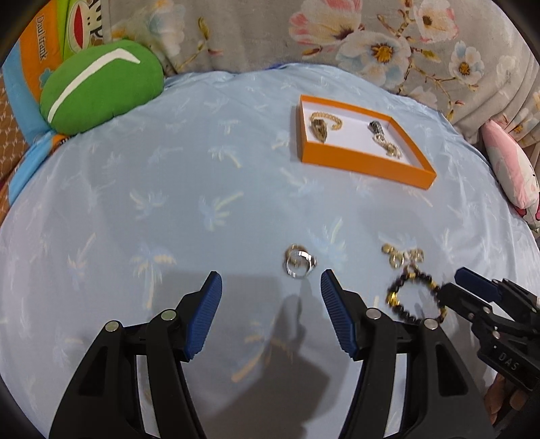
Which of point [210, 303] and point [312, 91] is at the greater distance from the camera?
Point [312, 91], I'd say.

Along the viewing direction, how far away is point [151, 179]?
I'd estimate 208 millimetres.

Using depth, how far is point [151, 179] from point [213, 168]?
They're about 75 millimetres apart.

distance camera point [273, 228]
Roughly 181 millimetres from the viewpoint.

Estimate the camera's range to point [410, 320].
It's roughly 125 millimetres from the lens.

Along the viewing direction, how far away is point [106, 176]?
It's 207 millimetres away.

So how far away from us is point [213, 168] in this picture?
Its depth is about 227 millimetres.

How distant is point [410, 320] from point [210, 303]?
The distance is about 153 millimetres.

